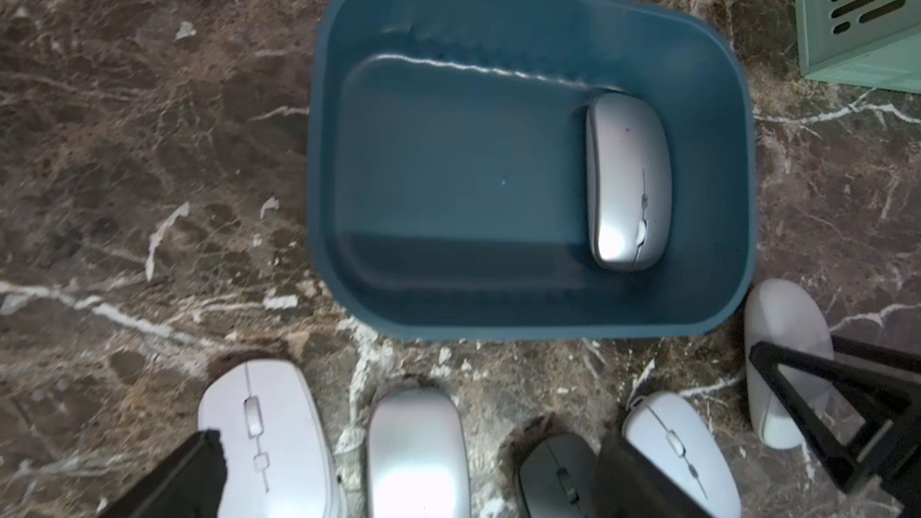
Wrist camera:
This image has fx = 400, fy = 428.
Break down the path from the hand to the silver mouse at x=626, y=144 into its three gripper-frame parts. No need to be exact. 140 mm right; 18 mm up; 184 mm forward
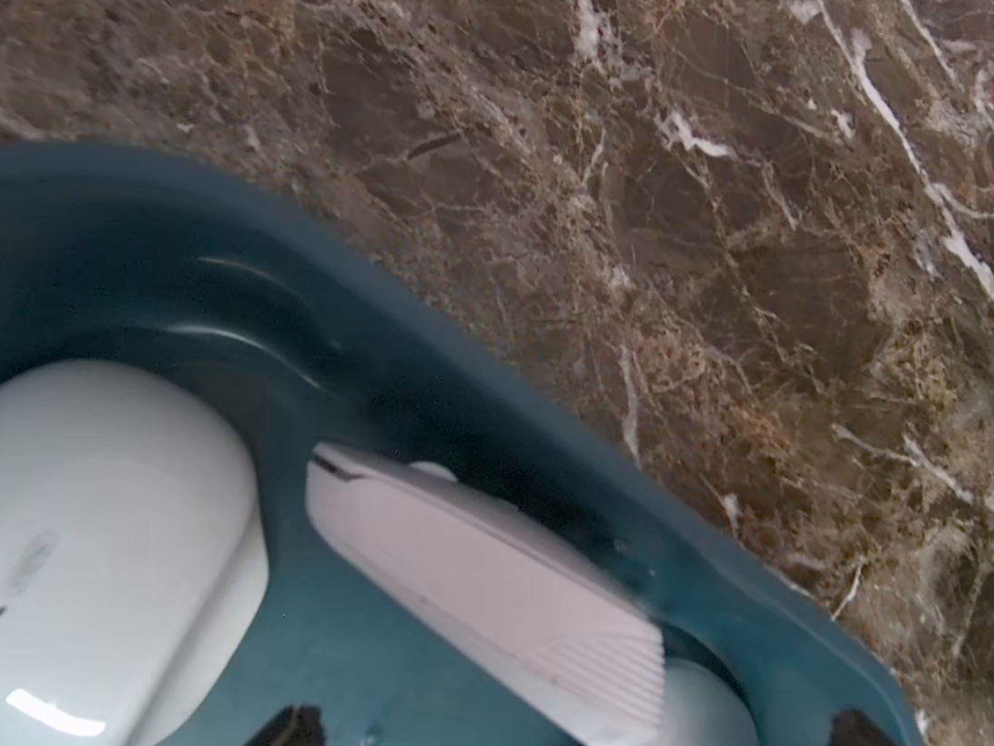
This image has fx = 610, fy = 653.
Break down the path from the hand to the white mouse at x=21, y=621 into its three gripper-frame parts. No need to be exact. 97 mm left; 5 mm up; 18 mm forward
